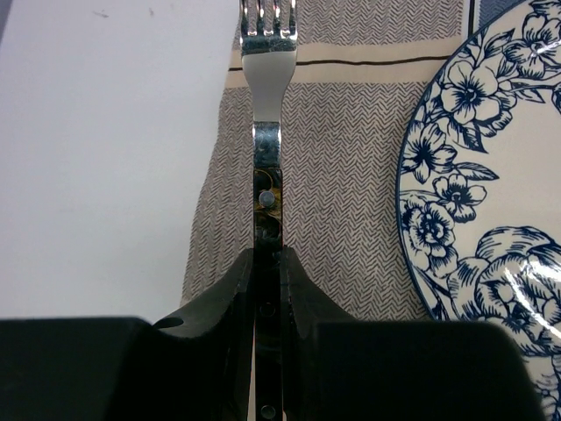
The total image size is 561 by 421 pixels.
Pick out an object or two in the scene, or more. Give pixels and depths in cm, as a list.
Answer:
- striped placemat [351,194]: 18.8 cm
- fork [267,132]: 14.1 cm

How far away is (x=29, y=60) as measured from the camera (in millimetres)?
317

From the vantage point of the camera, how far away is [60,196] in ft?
0.883

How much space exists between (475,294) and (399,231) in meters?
0.044

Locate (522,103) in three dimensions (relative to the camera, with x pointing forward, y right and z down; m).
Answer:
(0.166, 0.117, -0.053)

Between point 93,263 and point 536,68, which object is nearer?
point 536,68

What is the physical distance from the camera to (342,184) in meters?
0.191

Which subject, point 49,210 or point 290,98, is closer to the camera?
point 290,98

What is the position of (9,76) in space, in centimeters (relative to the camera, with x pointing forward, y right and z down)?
(32.2, -25.6, -12.8)

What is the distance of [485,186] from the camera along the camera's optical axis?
165 mm

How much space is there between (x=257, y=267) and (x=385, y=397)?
0.105m

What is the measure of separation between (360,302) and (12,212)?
0.941 ft

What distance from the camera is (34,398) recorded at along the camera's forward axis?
0.030 meters

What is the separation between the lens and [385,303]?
0.173 meters

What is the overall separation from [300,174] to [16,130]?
27.1 centimetres

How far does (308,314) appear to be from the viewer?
8.0 centimetres

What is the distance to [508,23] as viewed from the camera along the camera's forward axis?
16.5 centimetres
